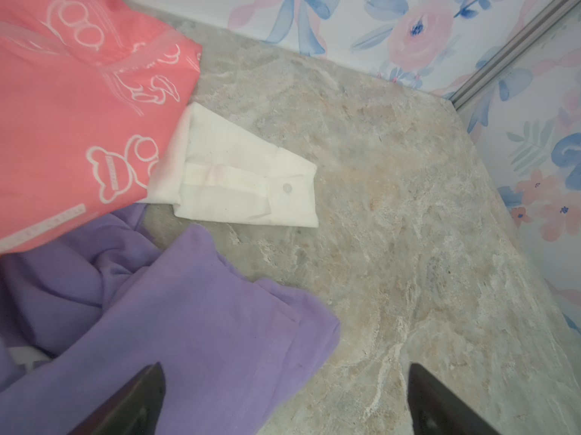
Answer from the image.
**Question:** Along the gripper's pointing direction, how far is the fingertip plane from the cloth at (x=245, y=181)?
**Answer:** 220 mm

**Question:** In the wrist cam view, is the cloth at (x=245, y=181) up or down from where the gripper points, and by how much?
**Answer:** 7 mm up

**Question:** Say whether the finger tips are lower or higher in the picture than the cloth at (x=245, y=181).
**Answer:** lower

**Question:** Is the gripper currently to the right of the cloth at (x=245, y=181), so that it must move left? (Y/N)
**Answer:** Y

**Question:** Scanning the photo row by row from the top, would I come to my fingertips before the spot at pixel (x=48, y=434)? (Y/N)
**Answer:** Y

